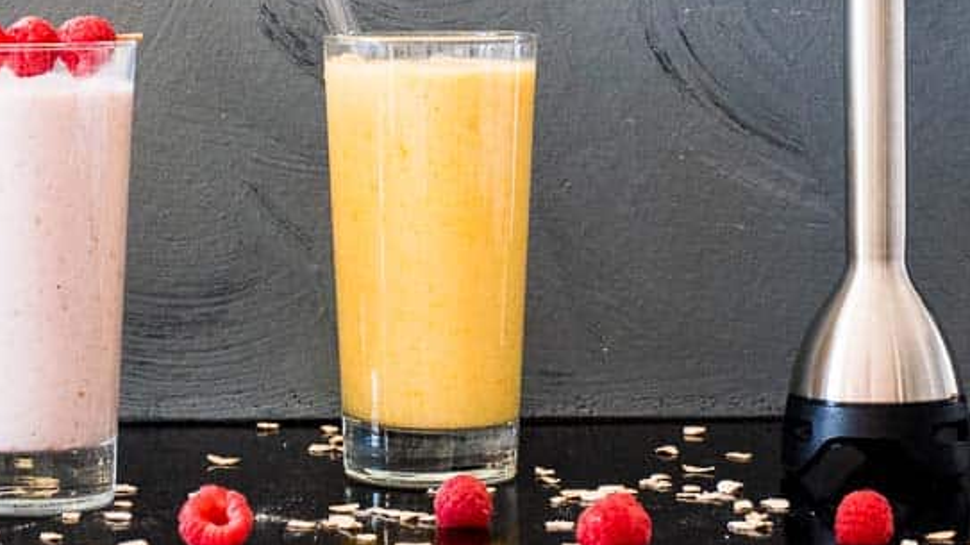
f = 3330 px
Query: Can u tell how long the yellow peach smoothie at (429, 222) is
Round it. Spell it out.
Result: Twelve centimetres
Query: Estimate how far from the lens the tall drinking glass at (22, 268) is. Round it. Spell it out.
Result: One hundred one centimetres
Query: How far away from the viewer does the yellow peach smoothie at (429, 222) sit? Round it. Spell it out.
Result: One hundred four centimetres
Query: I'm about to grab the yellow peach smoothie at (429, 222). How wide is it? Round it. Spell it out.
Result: Six centimetres
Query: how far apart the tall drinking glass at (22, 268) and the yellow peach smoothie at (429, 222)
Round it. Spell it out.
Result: Thirteen centimetres
